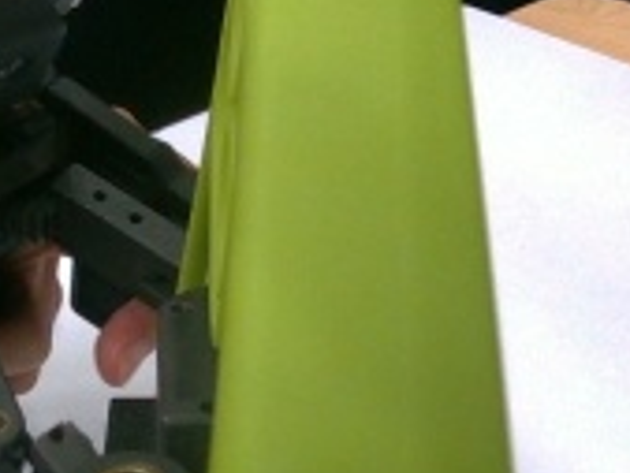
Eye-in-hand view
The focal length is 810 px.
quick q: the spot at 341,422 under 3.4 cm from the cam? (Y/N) N
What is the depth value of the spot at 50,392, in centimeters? About 35.8 cm.
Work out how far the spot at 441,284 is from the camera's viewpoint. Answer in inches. Looks like 2.3 in.
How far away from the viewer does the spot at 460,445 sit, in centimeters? It's roughly 5.3 cm from the lens.
